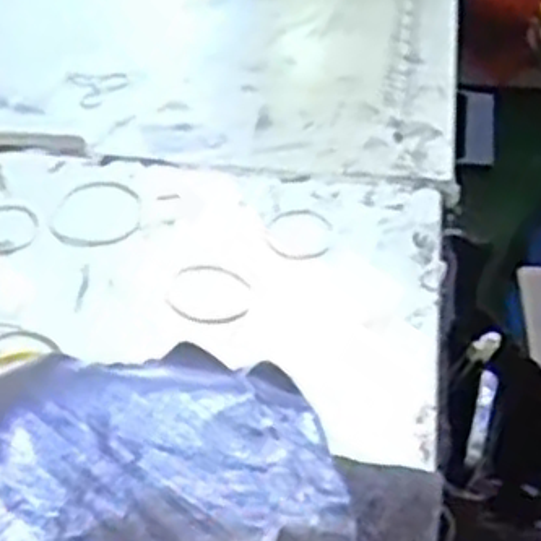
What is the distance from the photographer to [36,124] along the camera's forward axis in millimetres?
729

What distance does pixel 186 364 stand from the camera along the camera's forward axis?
491mm

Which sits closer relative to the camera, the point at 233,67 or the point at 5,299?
the point at 5,299

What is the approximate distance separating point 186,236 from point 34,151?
0.14 m

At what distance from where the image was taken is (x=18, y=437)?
16.68 inches

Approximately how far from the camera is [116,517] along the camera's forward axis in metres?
0.39

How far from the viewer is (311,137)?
2.362 feet

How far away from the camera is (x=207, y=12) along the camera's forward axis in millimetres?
856

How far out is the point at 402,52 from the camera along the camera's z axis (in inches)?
32.13

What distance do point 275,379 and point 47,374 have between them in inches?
4.26

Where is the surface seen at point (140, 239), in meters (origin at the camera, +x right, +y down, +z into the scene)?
(-0.079, -0.018, 0.606)

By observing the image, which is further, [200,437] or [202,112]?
[202,112]

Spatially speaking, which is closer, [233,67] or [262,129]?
[262,129]

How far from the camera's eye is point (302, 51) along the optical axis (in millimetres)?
824

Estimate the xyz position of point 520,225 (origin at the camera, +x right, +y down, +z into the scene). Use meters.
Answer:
(0.404, -0.072, 1.660)

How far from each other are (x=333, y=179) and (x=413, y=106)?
0.13 meters

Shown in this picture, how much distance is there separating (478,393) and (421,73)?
284 millimetres

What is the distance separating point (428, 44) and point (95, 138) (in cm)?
28.6

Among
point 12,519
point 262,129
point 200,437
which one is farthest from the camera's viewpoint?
point 262,129

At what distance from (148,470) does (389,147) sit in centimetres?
37.0

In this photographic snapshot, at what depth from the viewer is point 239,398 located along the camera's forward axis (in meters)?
0.45

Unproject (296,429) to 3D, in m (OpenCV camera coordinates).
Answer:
(0.011, 0.070, 0.438)

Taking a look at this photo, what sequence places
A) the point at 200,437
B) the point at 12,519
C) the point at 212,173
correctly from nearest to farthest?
the point at 12,519, the point at 200,437, the point at 212,173
